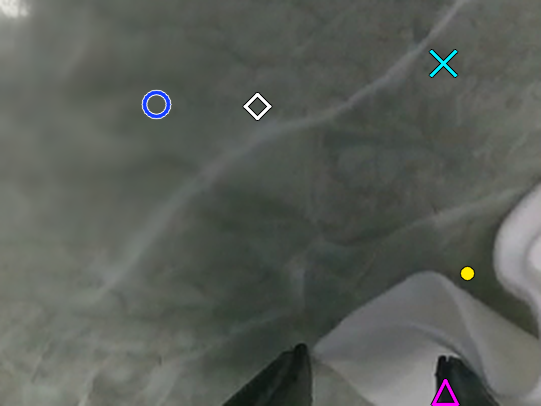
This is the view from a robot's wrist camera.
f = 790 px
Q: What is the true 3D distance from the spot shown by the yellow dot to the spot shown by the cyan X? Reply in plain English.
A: Looks like 0.044 m.
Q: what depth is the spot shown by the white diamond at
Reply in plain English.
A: Somewhere near 0.126 m.
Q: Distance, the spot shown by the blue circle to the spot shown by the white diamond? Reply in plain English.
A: Around 0.015 m, point to point.
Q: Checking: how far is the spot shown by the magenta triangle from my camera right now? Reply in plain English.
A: Roughly 0.119 m from the viewpoint.
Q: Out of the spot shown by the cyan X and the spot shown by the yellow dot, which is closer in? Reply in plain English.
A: Looks like the spot shown by the cyan X.
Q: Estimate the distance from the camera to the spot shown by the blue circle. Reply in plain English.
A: I'd say 0.124 m.
